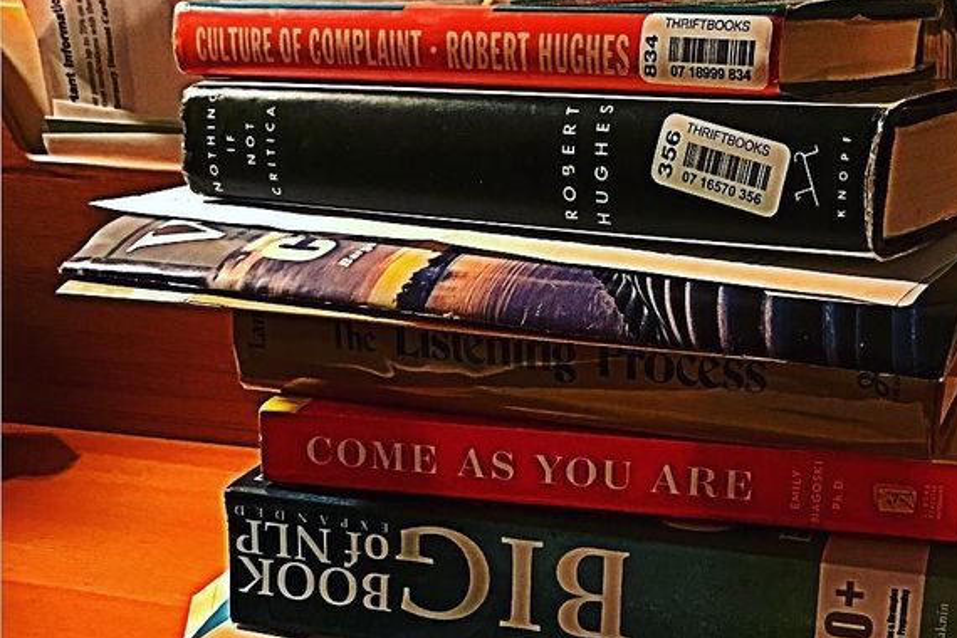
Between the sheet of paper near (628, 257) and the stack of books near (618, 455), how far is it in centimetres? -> About 7.1 centimeters.
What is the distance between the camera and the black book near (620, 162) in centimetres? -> Maybe 61.8 centimeters.
